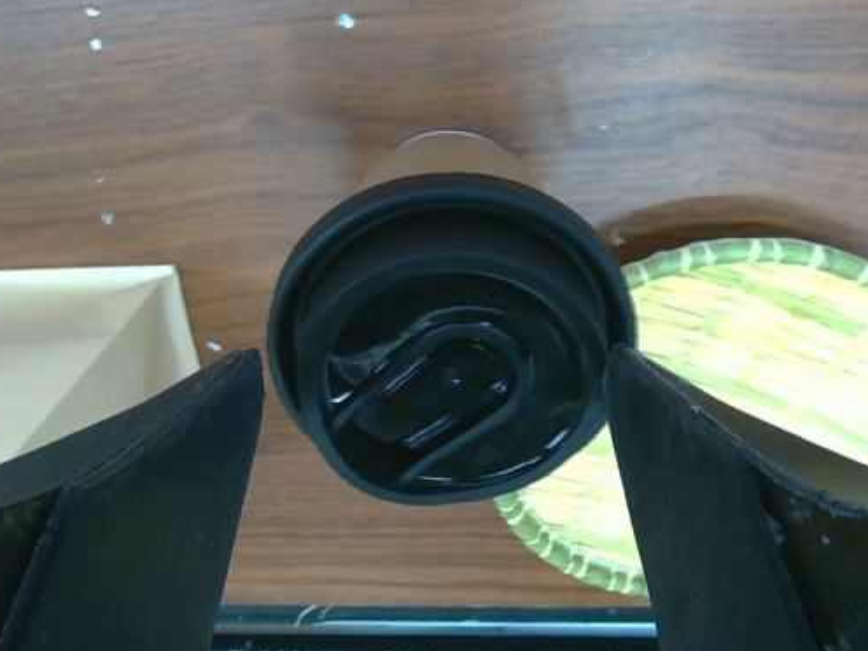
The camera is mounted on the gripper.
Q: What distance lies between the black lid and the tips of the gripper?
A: Close to 2.3 centimeters.
